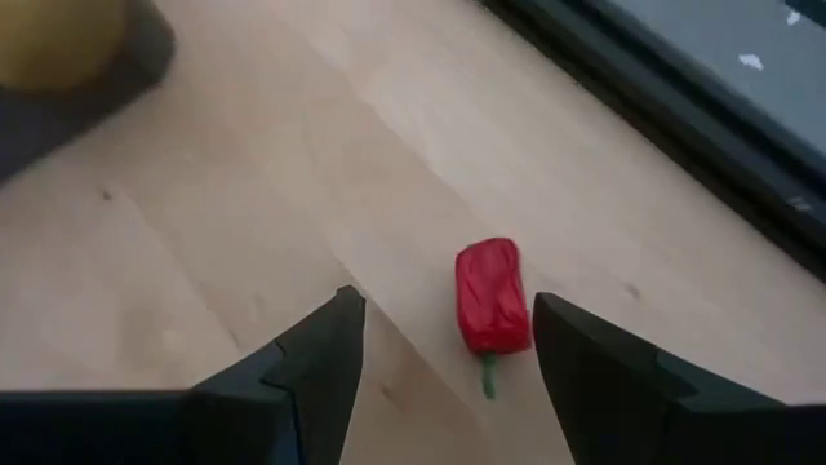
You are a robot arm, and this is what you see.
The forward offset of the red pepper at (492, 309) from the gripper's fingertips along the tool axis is 1.3 centimeters.
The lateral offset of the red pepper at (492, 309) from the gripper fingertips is 1.2 centimeters to the right.
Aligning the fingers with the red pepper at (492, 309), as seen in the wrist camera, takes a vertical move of 0.9 centimeters down.
